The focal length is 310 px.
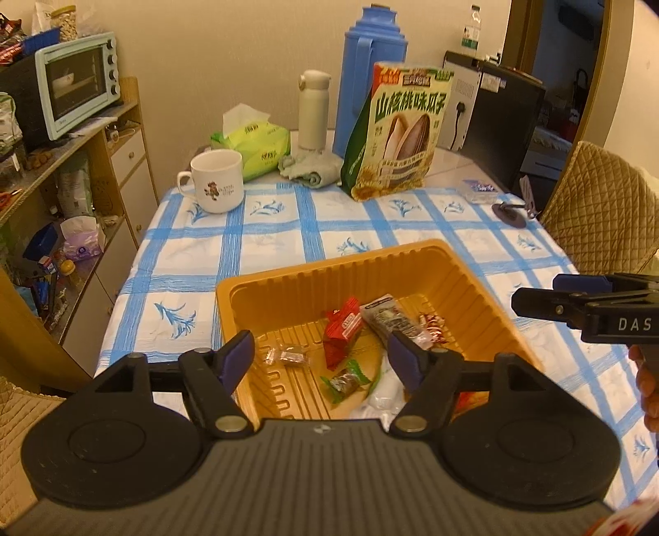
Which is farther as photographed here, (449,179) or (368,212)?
(449,179)

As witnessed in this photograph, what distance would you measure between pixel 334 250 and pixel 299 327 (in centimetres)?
14.3

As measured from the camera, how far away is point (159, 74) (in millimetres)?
920

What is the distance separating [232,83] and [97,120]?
52.7cm

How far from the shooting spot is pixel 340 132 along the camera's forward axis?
0.61 metres

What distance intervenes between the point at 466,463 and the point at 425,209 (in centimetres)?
54.6

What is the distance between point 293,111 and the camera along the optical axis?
111.4cm

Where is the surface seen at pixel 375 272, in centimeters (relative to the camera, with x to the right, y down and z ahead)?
(6.1, 1.3, 34.4)

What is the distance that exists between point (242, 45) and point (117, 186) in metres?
0.69

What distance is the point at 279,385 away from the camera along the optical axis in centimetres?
28.4

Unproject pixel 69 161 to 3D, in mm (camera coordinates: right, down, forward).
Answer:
(-872, -345, 755)

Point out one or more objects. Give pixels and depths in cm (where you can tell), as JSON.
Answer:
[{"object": "blue thermos", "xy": [367, 77]}, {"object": "white bottle", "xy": [313, 109], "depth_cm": 63.2}, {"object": "oven", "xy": [76, 87]}, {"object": "red packet", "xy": [344, 326], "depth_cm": 27.7}, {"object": "clear nut packet", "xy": [391, 320]}, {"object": "folded cloth", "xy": [307, 169], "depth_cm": 54.5}]

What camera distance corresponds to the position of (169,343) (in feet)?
0.99

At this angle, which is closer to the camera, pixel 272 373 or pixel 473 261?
pixel 272 373

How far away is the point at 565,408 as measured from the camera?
0.05 metres

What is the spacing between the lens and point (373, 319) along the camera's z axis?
329mm

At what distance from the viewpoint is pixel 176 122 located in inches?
42.35
